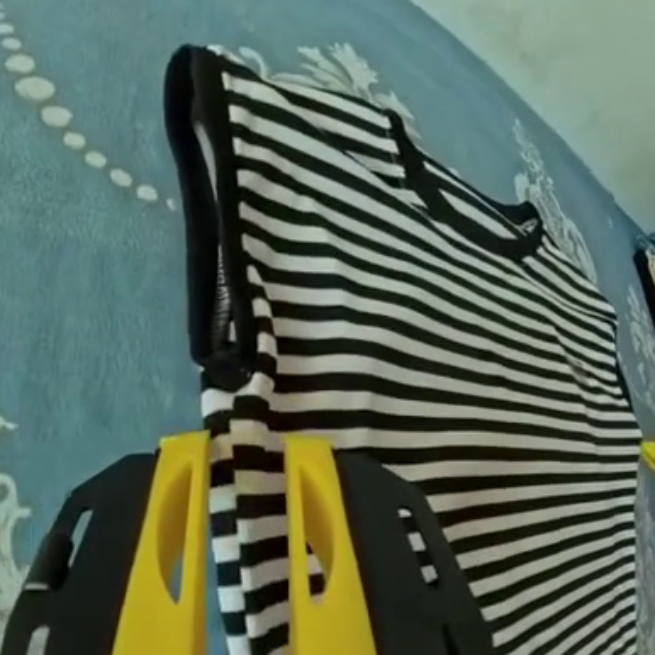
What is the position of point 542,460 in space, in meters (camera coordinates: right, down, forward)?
(0.174, 0.096, 0.354)

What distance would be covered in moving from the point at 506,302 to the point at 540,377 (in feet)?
0.219

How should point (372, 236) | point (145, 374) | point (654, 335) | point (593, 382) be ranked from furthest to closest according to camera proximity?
point (654, 335) > point (593, 382) > point (372, 236) > point (145, 374)

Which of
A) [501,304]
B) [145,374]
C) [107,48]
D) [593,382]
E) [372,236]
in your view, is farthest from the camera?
[593,382]

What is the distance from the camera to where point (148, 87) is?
0.237m

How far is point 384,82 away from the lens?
0.415 meters

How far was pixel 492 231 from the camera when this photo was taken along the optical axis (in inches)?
16.03

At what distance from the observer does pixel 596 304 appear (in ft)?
1.759

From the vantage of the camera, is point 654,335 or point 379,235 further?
point 654,335

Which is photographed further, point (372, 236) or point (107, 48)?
point (372, 236)

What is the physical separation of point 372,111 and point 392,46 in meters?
0.201

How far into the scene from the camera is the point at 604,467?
0.427m

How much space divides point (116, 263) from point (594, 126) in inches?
37.37

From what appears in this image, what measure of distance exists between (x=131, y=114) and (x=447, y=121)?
346mm

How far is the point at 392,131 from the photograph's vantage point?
34.1cm

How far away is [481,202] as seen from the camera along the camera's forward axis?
1.338 feet

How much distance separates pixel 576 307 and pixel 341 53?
0.339m

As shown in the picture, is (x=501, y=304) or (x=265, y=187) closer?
(x=265, y=187)

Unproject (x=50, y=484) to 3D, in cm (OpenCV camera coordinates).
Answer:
(-9.4, 5.0, 13.6)

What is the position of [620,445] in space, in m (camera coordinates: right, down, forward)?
(0.324, 0.106, 0.463)

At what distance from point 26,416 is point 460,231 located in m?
0.328

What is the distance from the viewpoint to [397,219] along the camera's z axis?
12.95 inches

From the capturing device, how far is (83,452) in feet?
0.487
